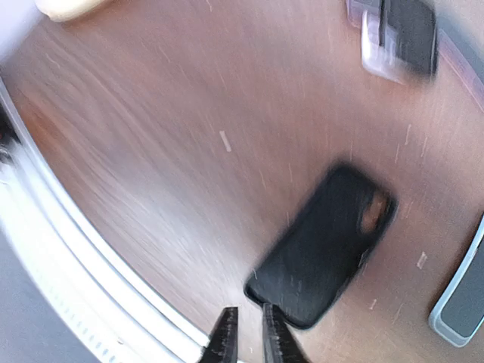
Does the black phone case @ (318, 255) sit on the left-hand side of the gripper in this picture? no
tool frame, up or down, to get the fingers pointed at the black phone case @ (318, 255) down
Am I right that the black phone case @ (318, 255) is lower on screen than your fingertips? no
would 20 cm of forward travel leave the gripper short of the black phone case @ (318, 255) no
